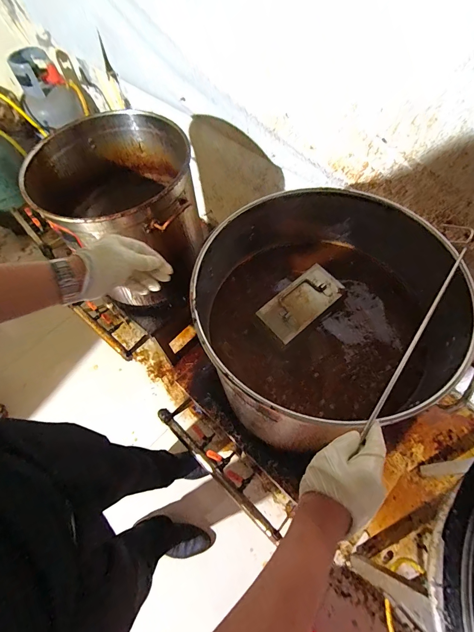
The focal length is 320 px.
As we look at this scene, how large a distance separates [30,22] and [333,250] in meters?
2.23

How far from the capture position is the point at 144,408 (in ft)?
4.79

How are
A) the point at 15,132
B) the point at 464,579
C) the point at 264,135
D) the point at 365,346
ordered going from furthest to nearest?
the point at 15,132
the point at 264,135
the point at 365,346
the point at 464,579

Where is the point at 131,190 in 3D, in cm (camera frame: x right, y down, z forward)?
(-39.9, -47.5, 122.1)

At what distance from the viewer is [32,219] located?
5.097ft

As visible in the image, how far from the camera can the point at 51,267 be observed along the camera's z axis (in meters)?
0.42

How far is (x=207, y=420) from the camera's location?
1346mm

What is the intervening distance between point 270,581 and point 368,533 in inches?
43.88

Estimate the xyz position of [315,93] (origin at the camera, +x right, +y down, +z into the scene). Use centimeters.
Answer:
(21.8, -62.0, 89.7)

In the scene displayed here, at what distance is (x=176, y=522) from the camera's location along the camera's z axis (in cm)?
122.3

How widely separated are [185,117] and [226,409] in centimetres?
123.2

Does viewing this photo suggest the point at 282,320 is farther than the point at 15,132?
No

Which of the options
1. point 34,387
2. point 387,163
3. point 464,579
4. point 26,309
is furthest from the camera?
point 34,387

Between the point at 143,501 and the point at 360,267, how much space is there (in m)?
1.15

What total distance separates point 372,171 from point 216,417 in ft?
2.87

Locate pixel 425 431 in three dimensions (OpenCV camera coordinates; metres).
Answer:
(0.812, 0.495, 1.386)

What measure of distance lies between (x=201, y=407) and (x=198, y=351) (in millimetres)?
485

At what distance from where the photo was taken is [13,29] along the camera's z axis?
186.7cm

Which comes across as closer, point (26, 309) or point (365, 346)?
point (26, 309)

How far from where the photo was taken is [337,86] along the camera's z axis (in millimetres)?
855

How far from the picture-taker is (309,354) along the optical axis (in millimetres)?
704

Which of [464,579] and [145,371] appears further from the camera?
[145,371]

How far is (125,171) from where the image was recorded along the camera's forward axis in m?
1.18
